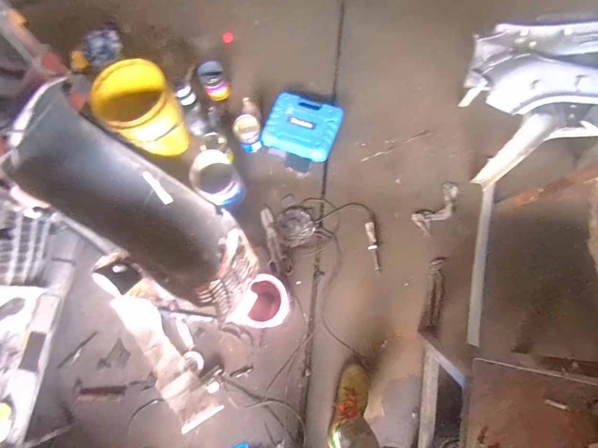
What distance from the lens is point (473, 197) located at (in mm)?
1266

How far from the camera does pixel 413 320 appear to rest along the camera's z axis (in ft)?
3.894

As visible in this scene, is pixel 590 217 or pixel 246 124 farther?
pixel 246 124

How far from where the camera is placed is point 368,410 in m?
1.126

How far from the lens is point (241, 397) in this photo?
1144 millimetres

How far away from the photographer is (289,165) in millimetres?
1374

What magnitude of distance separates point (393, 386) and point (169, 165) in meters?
1.191

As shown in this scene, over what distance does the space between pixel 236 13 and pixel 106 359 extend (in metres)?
1.541

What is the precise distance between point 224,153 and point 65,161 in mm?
620

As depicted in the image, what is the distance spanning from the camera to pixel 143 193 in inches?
54.66

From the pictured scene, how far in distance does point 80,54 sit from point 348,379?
5.213ft

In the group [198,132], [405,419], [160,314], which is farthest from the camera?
[198,132]

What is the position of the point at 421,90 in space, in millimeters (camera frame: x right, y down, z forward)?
(535, -586, 1462)

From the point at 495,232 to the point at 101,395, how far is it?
1.495m

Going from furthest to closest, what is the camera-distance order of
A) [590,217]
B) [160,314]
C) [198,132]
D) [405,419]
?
[198,132], [160,314], [405,419], [590,217]

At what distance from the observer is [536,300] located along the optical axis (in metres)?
1.103

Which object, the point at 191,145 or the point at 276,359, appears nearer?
the point at 276,359

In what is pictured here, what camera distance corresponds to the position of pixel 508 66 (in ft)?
3.021

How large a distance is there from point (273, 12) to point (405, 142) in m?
0.878

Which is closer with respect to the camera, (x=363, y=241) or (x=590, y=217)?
(x=590, y=217)

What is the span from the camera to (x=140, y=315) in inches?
48.08

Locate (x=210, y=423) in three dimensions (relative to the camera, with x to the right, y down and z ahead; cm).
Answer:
(-29.8, 67.1, 112.0)

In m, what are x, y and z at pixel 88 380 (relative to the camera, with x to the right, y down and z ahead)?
(-0.749, 0.557, 1.190)
